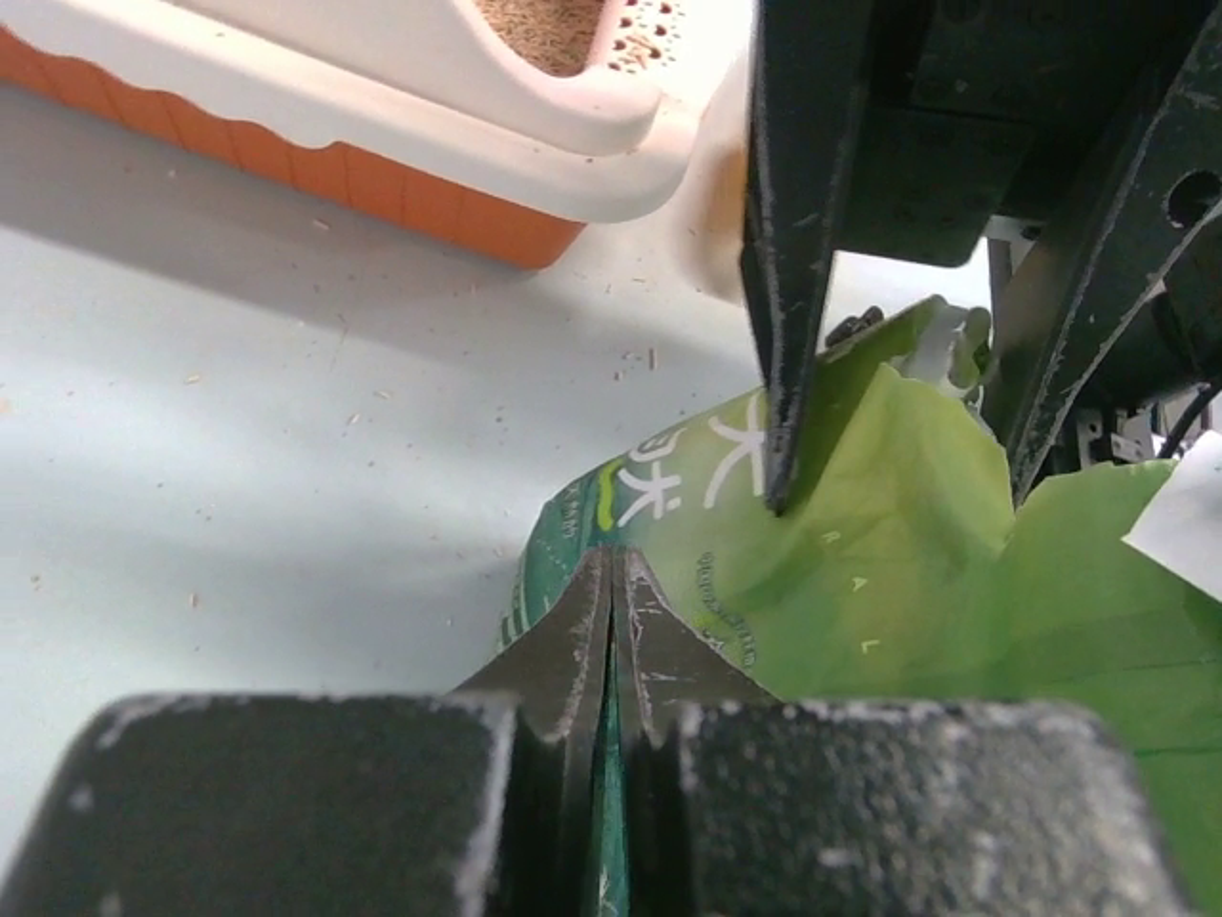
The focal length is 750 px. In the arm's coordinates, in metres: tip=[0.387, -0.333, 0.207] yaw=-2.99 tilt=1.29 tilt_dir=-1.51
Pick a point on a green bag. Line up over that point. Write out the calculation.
Green bag: pixel (902, 581)
Where the gripper would land: (472, 674)
Error right in the image ≈ 0.061 m
Error up in the image ≈ -0.004 m
Image right, in the arm's axes = (cos(yaw), sin(yaw)) = (cos(-2.99), sin(-2.99)) = (-0.989, -0.151)
Image up, in the arm's axes = (-sin(yaw), cos(yaw)) = (0.151, -0.989)
Move = error right * image right + error up * image up = 0.061 * (-0.989, -0.151) + (-0.004) * (0.151, -0.989) = (-0.061, -0.005) m
Goal = tip + move = (0.387, -0.333) + (-0.061, -0.005) = (0.326, -0.338) m
Distance to move = sqrt((-0.061)^2 + (-0.005)^2) = 0.061 m
Lined up to begin with (within 0.02 m)? 0.061 >= 0.02, so no
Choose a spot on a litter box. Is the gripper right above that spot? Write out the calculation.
Litter box: pixel (489, 125)
Where the gripper would land: (472, 674)
Error right in the image ≈ -0.023 m, ignoring height (the point only appears right of the landing spot because of the viewpoint)
Error up in the image ≈ 0.191 m
Image right, in the arm's axes = (cos(yaw), sin(yaw)) = (cos(-2.99), sin(-2.99)) = (-0.989, -0.151)
Image up, in the arm's axes = (-sin(yaw), cos(yaw)) = (0.151, -0.989)
Move = error right * image right + error up * image up = -0.023 * (-0.989, -0.151) + 0.191 * (0.151, -0.989) = (0.052, -0.185) m
Goal = tip + move = (0.387, -0.333) + (0.052, -0.185) = (0.439, -0.518) m
Distance to move = sqrt(0.052^2 + (-0.185)^2) = 0.192 m
Lined up (within 0.02 m)? 0.192 >= 0.02, so no
